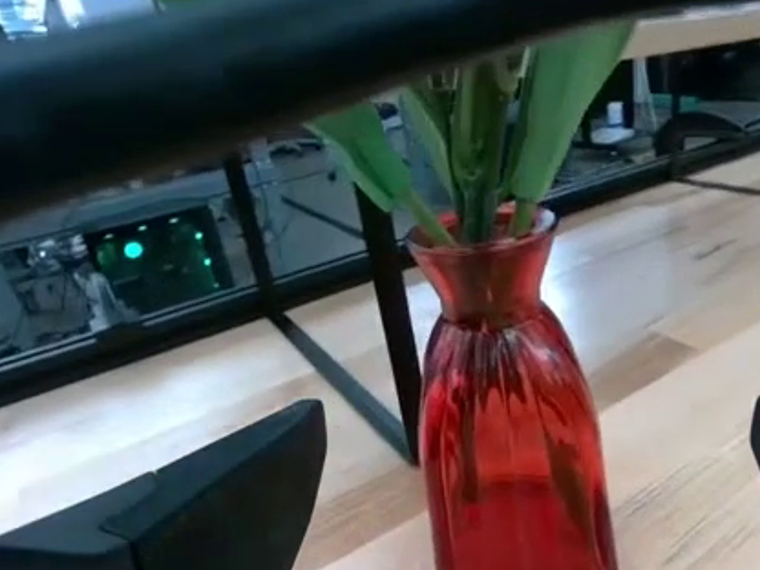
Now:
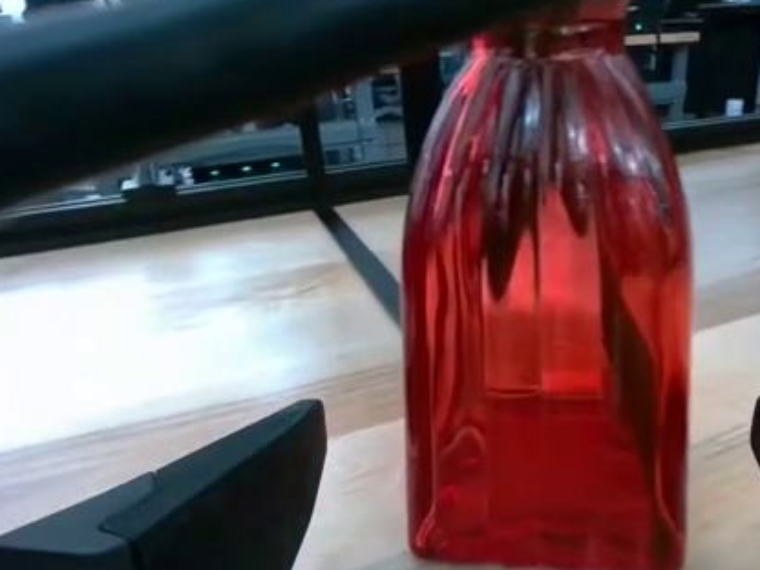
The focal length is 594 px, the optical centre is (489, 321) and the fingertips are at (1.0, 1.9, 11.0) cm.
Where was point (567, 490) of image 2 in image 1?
[540, 566]
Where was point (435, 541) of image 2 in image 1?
out of view
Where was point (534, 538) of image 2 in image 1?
out of view
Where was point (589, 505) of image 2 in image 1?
out of view
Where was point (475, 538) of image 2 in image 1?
out of view
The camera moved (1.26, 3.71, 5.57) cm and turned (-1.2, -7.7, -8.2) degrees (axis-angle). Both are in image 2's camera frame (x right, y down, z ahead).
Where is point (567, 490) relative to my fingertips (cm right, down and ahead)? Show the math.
Match in image 1: (540, 566)
Lens distortion: small
Without the rotation = (540, 566) rotated by (1.2, 7.7, 8.2) degrees = (585, 566)
Parallax in y = 566 - 490 = 76 px
Pixels from centre = 566 - 321 = 245 px
Depth = (focal length · move down - pixels from centre · move ahead) / parallax = (594 · 3.71 - 245 · 5.57) / 76 = (2203.74 - 1364.65) / 76 = 839.09 / 76 = 11.0 cm
Right of the camera = (x - centre x) · depth / focal length = (567 - 489) · 11.0 / 594 = 1.4 cm
Down from the camera = (y - centre y) · depth / focal length = (490 - 321) · 11.0 / 594 = 3.1 cm
Offset = (right, down, depth) - fingertips = (1.4, 3.1, 11.0) - (1.0, 1.9, 11.0) = (0.4, 1.2, 0.0) cm
If I closed now, would that point be between the fingertips? maybe
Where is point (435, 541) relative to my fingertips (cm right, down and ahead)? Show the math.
Match in image 1: out of view, so can't triangulate
Depth ≈ 11.2 cm
Right of the camera = (x - centre x) · depth / focal length = (435 - 489) · 11.2 / 594 = -1.0 cm
Down from the camera = (y - centre y) · depth / focal length = (541 - 321) · 11.2 / 594 = 4.1 cm
Offset = (right, down, depth) - fingertips = (-1.0, 4.1, 11.2) - (1.0, 1.9, 11.0) = (-2.0, 2.2, 0.2) cm
If I closed now, would that point be between the fingertips? no
